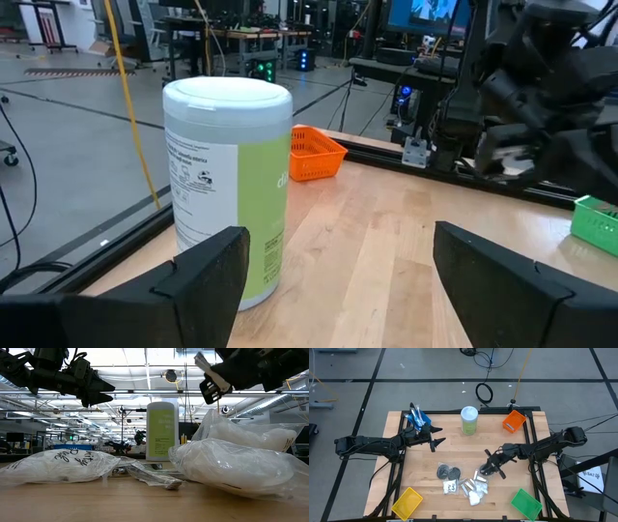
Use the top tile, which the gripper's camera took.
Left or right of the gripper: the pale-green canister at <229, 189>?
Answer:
Left, as far as I can tell.
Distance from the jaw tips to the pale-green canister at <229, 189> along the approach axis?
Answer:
0.134 meters or so.
